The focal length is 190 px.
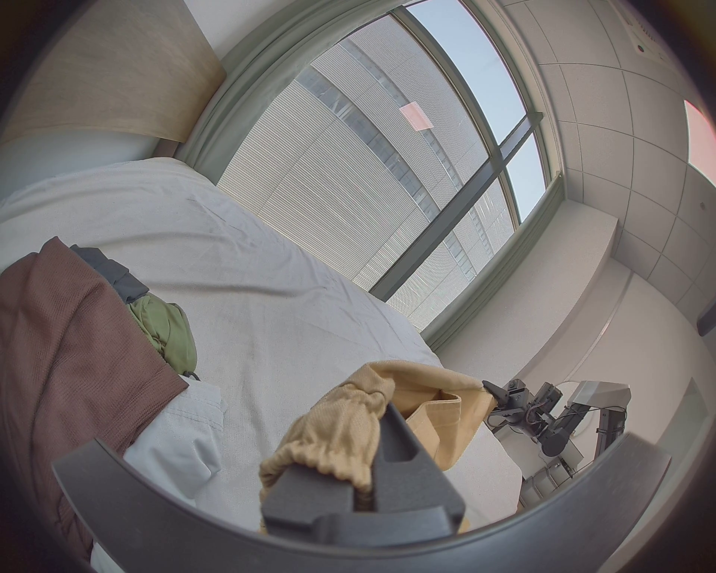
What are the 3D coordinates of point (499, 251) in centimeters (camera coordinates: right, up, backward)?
(136.9, 34.8, -157.0)

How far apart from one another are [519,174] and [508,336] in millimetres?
1587

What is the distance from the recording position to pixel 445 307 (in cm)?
185.1

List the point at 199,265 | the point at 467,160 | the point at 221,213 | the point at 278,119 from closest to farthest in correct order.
the point at 199,265
the point at 221,213
the point at 278,119
the point at 467,160

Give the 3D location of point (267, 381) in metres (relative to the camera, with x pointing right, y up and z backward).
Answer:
(-0.144, -0.151, -0.274)

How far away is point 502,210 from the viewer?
152.7 cm

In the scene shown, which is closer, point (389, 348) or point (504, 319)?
point (389, 348)

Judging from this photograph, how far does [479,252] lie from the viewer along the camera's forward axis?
5.460 ft

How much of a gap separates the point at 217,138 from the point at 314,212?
661mm

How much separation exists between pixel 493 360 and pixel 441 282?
36.88 inches

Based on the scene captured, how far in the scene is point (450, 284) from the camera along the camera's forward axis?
5.669ft

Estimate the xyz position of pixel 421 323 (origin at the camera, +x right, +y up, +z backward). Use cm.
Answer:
(64.7, -35.3, -185.0)

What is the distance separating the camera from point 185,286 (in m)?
0.272

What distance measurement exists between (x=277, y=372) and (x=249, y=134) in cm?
113.5

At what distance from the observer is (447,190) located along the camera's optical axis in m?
1.323

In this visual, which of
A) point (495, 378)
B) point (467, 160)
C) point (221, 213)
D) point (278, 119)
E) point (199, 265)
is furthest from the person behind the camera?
point (495, 378)

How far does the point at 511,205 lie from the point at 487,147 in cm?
67.5

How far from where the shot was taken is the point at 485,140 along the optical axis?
1139mm

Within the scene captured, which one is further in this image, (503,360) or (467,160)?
(503,360)

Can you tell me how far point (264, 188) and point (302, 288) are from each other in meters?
0.700

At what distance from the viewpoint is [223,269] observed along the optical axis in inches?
15.49

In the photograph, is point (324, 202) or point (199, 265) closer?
point (199, 265)

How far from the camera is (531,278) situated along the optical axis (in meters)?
1.594
